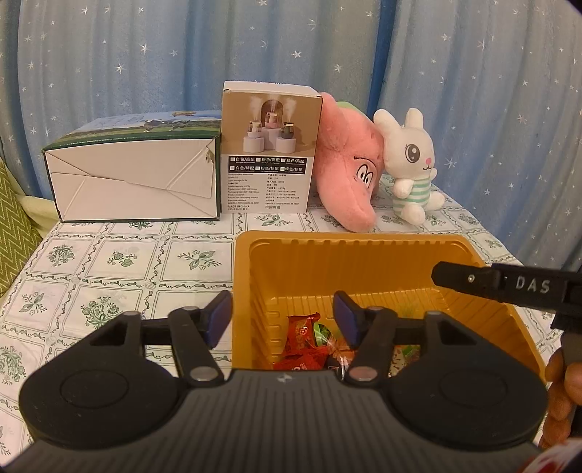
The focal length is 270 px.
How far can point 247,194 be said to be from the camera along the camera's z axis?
39.7 centimetres

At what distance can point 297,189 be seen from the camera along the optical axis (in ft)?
1.329

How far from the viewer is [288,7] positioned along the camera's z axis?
466mm

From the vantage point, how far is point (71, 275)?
0.254 meters

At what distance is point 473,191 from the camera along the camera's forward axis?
0.700m

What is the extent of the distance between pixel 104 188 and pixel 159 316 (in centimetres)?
21.2

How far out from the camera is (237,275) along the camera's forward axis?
8.27 inches

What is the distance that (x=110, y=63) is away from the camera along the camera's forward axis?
525 millimetres

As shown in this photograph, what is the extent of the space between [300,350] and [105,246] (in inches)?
11.04

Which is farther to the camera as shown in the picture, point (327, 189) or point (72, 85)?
point (72, 85)

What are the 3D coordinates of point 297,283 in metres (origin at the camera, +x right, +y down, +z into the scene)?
(0.013, 0.054, 0.272)

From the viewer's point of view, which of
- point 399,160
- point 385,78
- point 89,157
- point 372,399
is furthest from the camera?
point 385,78

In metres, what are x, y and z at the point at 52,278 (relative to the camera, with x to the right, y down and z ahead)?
(-0.287, 0.060, 0.242)

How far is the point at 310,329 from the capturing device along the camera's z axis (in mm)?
224

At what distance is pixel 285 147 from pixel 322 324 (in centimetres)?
24.1

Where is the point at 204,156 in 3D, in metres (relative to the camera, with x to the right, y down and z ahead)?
(-0.102, -0.095, 0.329)

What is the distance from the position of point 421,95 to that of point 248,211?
0.480 metres

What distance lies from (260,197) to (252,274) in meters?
0.196

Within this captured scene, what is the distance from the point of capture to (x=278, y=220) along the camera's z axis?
0.405 meters

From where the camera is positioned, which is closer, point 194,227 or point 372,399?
point 372,399

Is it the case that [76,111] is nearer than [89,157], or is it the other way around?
[89,157]

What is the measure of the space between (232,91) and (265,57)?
0.333m

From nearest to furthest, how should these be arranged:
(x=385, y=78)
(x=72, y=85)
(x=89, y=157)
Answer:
(x=89, y=157) → (x=385, y=78) → (x=72, y=85)
